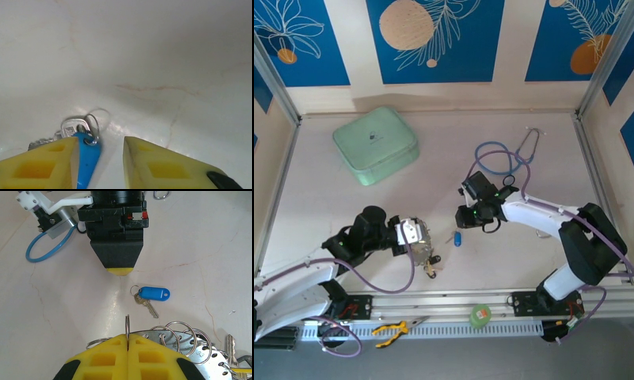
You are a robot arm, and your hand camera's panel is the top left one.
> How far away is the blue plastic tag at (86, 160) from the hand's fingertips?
About 4.8 centimeters.
